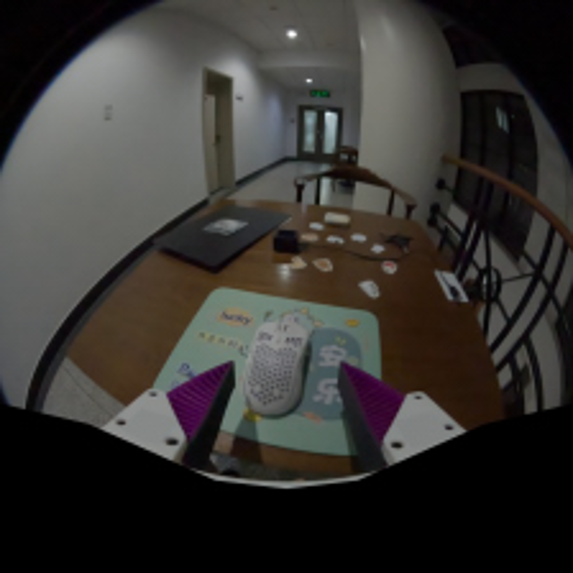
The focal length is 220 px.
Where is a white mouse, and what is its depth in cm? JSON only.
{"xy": [272, 379], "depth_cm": 20.9}
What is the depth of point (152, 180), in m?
1.74
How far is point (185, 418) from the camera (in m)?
0.08
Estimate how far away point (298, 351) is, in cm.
23.4
